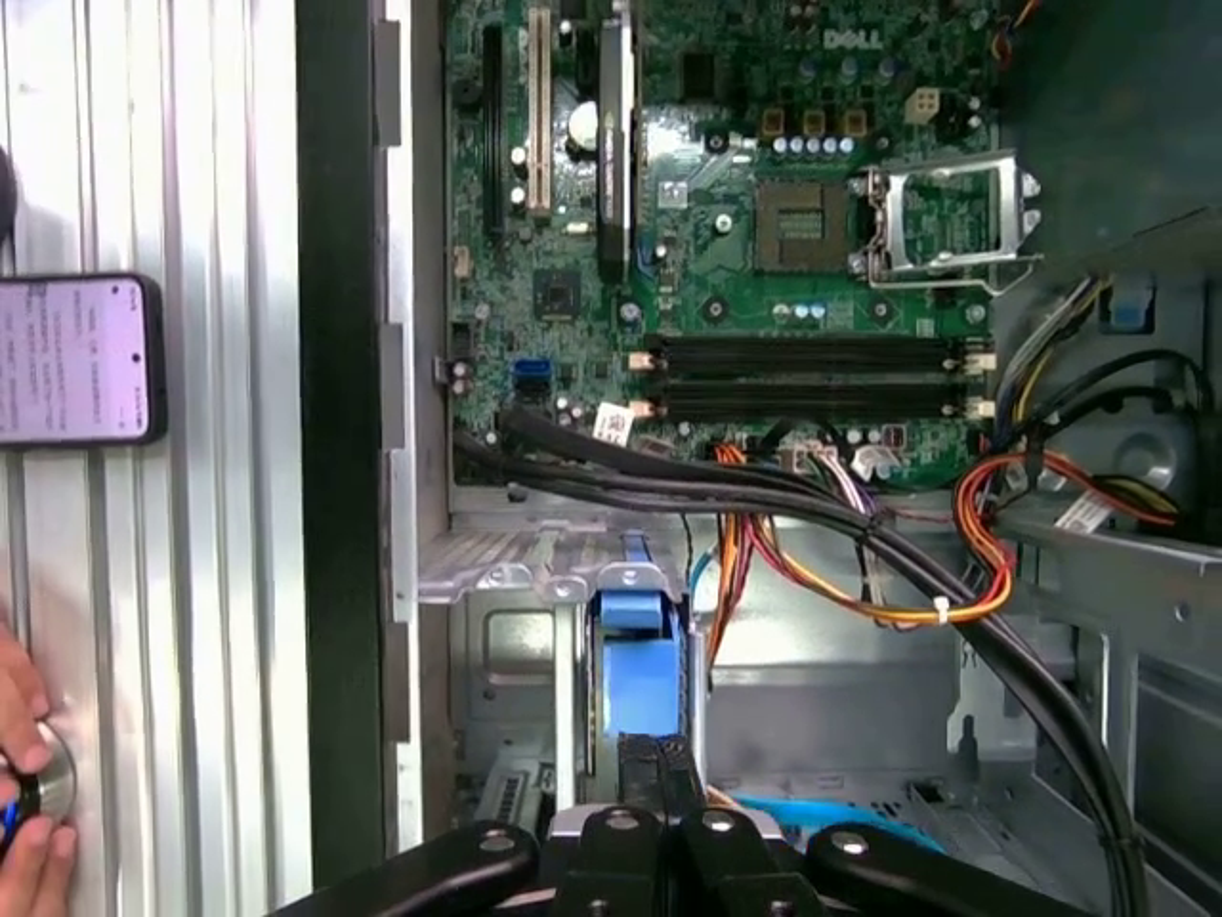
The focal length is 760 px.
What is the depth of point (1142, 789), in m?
0.25
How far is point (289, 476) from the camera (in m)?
0.36
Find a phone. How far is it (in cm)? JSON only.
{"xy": [79, 358], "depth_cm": 34.2}
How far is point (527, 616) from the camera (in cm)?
36.0
